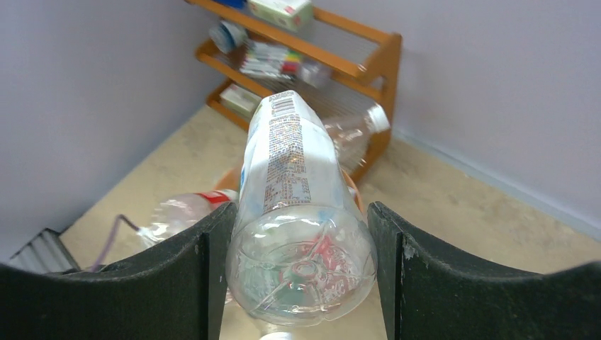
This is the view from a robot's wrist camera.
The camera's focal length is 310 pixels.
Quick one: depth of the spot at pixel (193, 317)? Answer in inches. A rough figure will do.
3 inches
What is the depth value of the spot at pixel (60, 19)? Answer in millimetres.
570 millimetres
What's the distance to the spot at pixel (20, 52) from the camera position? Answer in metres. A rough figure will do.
0.55 metres
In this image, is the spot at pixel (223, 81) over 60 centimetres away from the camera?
yep
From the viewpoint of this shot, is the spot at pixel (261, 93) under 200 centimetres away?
yep
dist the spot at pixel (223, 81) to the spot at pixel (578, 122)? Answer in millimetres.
789 millimetres
